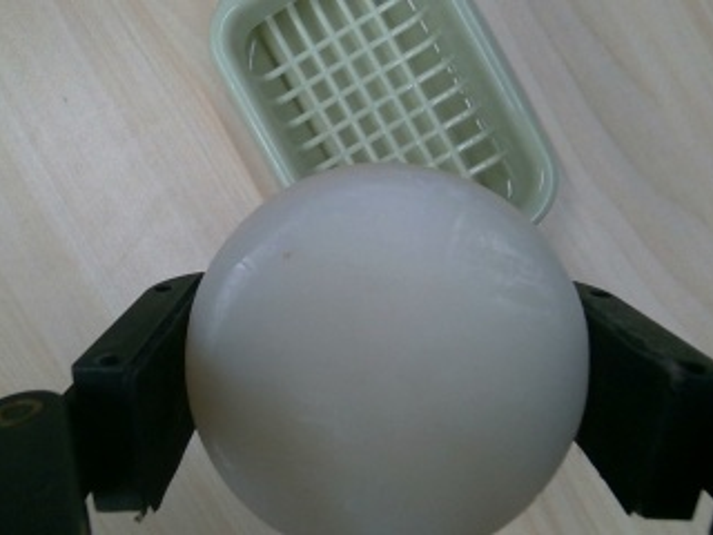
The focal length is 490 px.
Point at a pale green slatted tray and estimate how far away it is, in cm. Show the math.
Position in the image: (386, 90)
Edges: (218, 70), (534, 115)
Size in pixels = sqrt((534 - 218)^2 + (115 - 70)^2) = 319 px
Real size ≈ 10.8 cm
Depth = focal length * real size / size in pixels = 490 * 10.8 / 319 = 16.6 cm
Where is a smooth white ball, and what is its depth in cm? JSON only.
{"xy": [388, 353], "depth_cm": 7.1}
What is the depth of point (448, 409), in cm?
7.2
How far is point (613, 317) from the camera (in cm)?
7.9
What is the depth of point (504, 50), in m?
0.189
